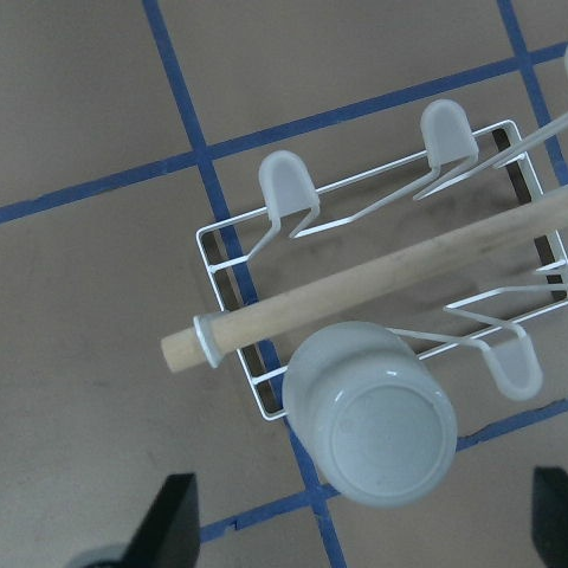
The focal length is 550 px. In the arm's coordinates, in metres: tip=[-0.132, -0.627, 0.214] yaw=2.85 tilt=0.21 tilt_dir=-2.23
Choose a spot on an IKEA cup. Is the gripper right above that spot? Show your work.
IKEA cup: at (372, 413)
Spot straight below the gripper: (343, 452)
Offset right in the image ≈ 0.011 m
Offset up in the image ≈ 0.014 m
Image right, in the arm's axes = (cos(yaw), sin(yaw)) = (cos(2.85), sin(2.85)) = (-0.958, 0.287)
Image up, in the arm's axes = (-sin(yaw), cos(yaw)) = (-0.287, -0.958)
Move = offset right × image right + offset up × image up = 0.011 × (-0.958, 0.287) + 0.014 × (-0.287, -0.958) = (-0.015, -0.010) m
Target = tip + move = (-0.132, -0.627) + (-0.015, -0.010) = (-0.147, -0.637) m
Distance to move = √((-0.015)² + (-0.010)²) = 0.018 m
Lined up (within 0.02 m)? 0.018 < 0.02, so yes
